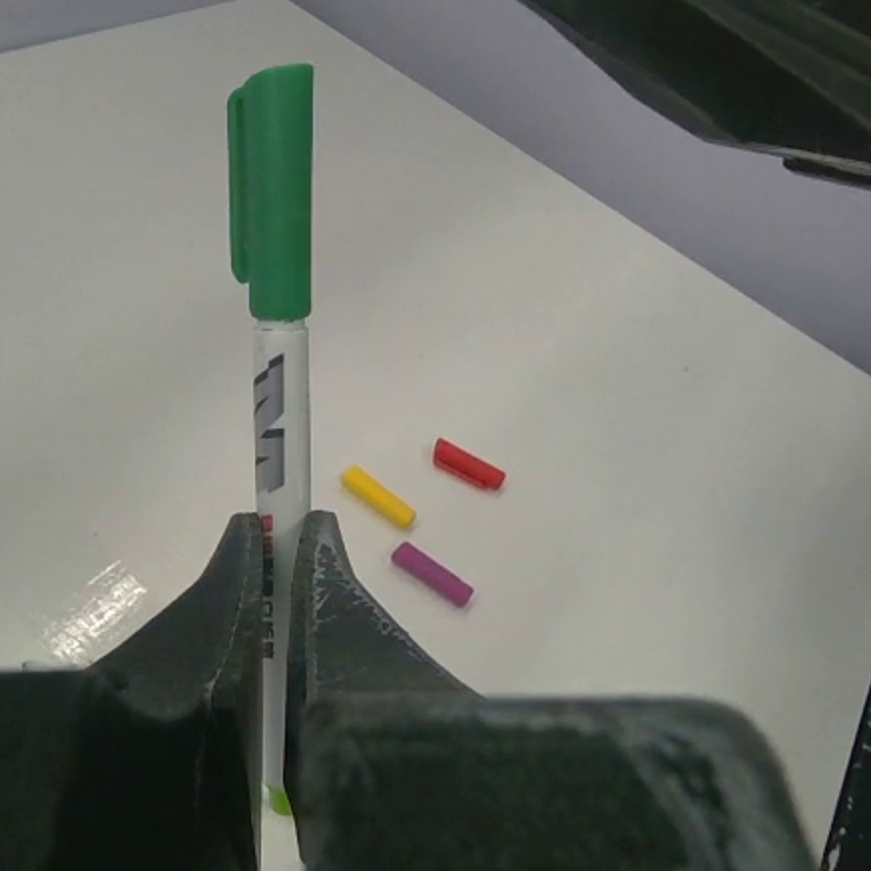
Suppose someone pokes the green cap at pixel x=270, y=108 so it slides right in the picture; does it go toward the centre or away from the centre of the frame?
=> toward the centre
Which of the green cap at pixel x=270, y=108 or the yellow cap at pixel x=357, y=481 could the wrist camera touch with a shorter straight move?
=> the green cap
